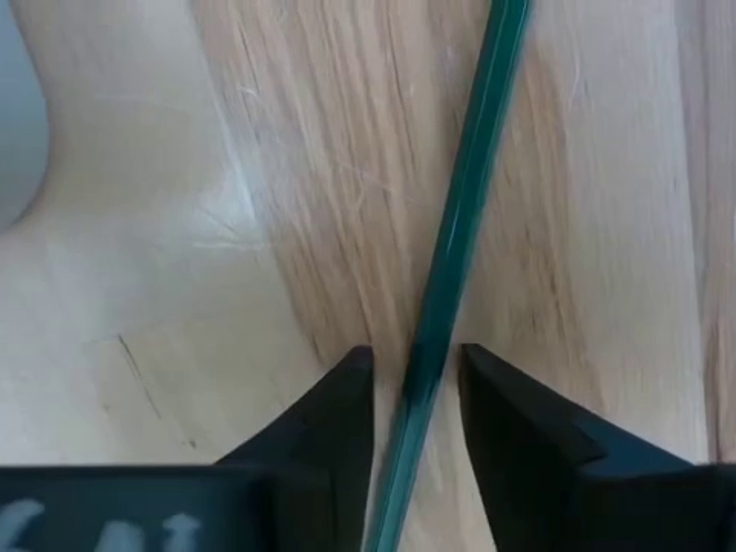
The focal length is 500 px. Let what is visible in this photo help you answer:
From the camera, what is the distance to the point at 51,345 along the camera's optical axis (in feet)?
0.35

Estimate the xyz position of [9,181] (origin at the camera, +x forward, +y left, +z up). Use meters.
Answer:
(0.097, 0.070, 0.018)

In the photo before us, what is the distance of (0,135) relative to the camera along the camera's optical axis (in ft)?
0.31

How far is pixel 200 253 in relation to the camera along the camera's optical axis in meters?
0.10

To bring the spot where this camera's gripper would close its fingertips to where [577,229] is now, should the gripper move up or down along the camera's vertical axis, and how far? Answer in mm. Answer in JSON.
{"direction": "up", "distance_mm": 30}

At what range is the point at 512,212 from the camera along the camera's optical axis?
0.326 ft

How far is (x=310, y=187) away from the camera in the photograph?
9.9 cm

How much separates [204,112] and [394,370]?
0.07m

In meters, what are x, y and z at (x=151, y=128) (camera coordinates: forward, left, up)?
(0.097, 0.042, 0.029)

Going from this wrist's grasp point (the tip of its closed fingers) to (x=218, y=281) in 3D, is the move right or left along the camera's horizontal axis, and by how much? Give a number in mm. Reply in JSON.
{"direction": "left", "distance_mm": 41}

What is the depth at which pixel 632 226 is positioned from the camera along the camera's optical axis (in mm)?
100

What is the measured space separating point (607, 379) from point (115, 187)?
111mm

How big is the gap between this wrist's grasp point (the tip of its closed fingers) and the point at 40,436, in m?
0.09

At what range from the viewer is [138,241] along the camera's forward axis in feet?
0.33

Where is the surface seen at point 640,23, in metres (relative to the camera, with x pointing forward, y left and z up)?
(0.091, -0.050, 0.047)

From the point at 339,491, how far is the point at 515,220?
0.06m

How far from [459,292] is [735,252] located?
0.06 m

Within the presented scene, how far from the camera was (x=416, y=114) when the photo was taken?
96mm

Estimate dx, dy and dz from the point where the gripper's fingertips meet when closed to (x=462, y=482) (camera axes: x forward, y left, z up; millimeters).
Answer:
(4, -11, -27)

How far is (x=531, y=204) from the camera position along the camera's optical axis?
0.10 m

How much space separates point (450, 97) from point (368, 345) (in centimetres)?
5.2

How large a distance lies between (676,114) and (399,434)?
0.281 ft
